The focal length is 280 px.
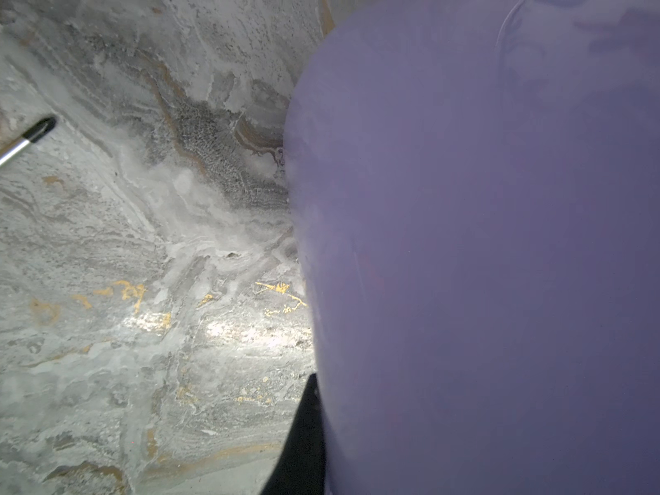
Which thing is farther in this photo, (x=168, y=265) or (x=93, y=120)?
(x=168, y=265)

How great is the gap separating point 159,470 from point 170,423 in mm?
37

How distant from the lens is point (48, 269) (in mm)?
159

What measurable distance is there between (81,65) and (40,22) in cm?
2.1

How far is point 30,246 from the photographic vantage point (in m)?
0.153

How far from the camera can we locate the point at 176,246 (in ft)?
0.592

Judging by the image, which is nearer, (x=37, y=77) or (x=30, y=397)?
(x=37, y=77)

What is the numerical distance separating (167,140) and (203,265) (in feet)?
0.246

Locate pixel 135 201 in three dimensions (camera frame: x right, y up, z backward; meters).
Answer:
(-0.113, 0.026, -0.166)

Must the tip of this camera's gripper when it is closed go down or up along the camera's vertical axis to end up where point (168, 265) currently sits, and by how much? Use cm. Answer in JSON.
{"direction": "up", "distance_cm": 3.6}

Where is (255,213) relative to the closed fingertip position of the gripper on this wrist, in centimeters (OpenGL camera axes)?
(-5.4, 6.9, -9.6)

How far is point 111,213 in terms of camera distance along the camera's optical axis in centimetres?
16.3

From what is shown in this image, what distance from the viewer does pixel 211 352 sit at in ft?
0.677

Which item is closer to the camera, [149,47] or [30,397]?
[149,47]

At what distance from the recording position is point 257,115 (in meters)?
0.178

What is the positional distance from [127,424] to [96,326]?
0.071 meters

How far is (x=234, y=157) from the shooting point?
179 mm

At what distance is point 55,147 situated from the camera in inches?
5.80

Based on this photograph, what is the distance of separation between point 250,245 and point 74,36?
13.5 cm

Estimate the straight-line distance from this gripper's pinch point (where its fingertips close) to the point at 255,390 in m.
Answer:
0.156

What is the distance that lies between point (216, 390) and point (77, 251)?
125mm

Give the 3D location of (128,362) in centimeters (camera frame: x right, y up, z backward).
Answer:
(-13.0, -6.9, -18.8)

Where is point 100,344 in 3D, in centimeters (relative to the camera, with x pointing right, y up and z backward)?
(-14.1, -5.6, -17.9)

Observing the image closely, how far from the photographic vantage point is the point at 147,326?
0.186 m
